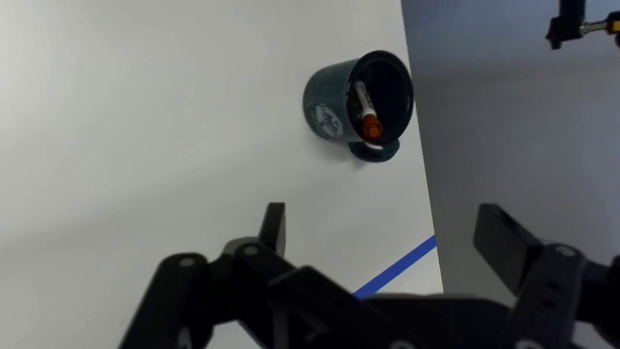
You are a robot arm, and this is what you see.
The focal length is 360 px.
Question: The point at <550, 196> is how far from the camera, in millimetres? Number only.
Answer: 1057

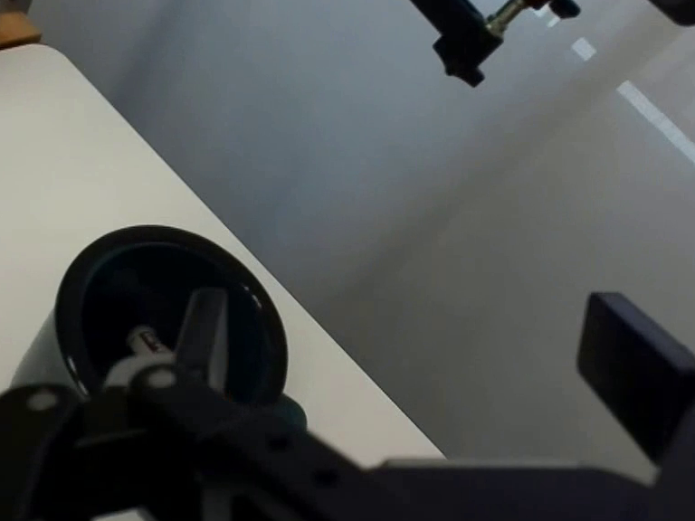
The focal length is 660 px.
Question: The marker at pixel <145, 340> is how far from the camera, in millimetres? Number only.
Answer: 306

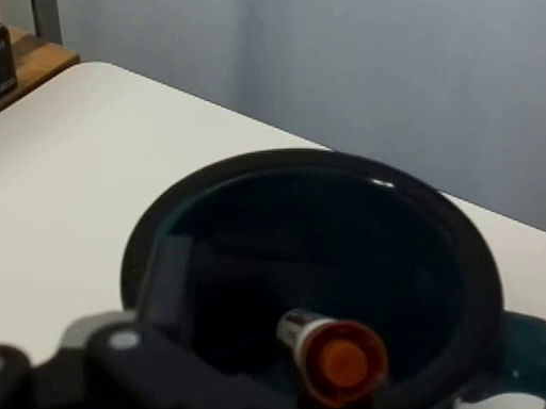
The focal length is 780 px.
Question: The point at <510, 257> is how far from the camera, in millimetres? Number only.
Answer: 358

